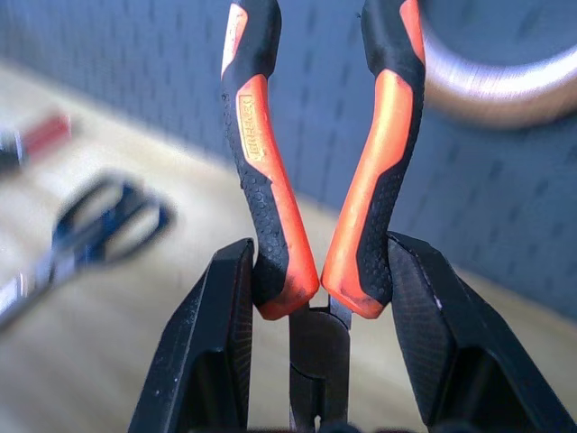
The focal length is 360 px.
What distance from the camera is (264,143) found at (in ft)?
0.293

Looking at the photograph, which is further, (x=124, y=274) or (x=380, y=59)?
(x=124, y=274)

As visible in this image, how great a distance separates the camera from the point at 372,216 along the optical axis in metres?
0.086

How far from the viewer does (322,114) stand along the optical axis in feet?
0.755

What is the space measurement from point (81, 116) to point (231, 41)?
0.329 m

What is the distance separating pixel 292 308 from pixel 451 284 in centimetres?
3.6

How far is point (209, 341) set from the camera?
2.45 inches

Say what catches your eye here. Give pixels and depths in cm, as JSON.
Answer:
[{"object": "dark-blue scissors", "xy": [45, 267], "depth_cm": 25.8}, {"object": "pivot", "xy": [316, 336], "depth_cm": 9.2}]

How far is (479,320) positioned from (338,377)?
1.68 inches

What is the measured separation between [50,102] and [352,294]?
0.411 m

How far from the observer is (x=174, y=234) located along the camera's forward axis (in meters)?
0.277

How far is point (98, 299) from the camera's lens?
0.245 meters

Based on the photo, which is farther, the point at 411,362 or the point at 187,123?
the point at 187,123

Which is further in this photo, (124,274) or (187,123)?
(187,123)

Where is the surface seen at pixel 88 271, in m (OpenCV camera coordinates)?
(-0.141, 0.039, 0.256)

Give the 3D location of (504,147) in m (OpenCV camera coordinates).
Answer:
(0.113, -0.036, 0.181)

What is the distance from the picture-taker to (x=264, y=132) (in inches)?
3.55

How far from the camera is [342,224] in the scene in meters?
0.089
